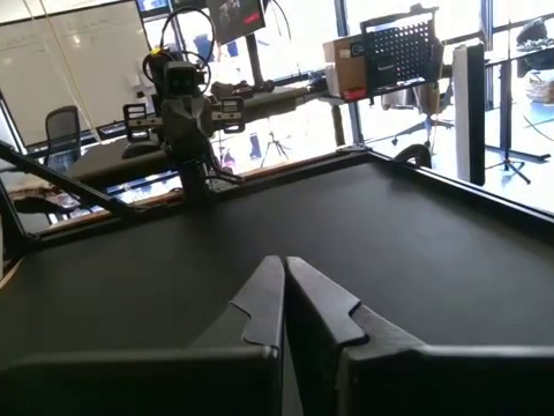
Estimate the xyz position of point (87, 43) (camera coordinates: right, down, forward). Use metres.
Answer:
(-1.647, -1.425, 3.140)

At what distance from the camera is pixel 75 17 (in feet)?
10.126

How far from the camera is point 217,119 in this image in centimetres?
60.4

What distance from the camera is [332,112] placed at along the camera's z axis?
2853 mm

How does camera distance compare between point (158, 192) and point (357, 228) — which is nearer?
point (357, 228)

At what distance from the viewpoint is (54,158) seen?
288.5 centimetres

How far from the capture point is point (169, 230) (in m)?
0.676

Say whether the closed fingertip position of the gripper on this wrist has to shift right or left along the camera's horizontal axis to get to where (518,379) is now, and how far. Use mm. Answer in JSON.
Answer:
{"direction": "right", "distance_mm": 19}

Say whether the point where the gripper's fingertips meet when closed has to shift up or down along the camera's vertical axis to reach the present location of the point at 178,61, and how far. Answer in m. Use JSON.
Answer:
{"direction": "up", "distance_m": 0.247}

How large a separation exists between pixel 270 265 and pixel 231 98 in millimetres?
543

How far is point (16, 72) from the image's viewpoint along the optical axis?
300.5 cm

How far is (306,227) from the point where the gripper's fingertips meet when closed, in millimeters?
464

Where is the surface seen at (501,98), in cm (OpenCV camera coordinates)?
(175.3, -85.5, 303.8)

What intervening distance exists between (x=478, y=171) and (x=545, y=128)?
4.969 feet

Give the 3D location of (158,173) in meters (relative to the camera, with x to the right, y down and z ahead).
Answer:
(-0.356, -0.102, 1.108)

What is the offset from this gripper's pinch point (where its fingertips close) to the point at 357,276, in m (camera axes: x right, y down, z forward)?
(0.085, 0.058, 0.315)

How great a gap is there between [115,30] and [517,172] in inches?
135.81

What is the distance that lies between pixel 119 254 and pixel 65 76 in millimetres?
3191

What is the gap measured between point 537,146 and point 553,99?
1.529 m

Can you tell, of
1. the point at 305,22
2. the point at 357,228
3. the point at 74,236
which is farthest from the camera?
the point at 305,22

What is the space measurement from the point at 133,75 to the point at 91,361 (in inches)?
145.99

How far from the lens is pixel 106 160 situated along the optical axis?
1.170m

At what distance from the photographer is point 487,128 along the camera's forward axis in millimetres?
3301

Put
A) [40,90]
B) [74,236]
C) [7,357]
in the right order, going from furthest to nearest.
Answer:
1. [40,90]
2. [74,236]
3. [7,357]

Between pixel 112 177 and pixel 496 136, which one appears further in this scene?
pixel 496 136

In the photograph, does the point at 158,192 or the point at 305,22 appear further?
the point at 305,22

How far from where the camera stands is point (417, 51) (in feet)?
8.076
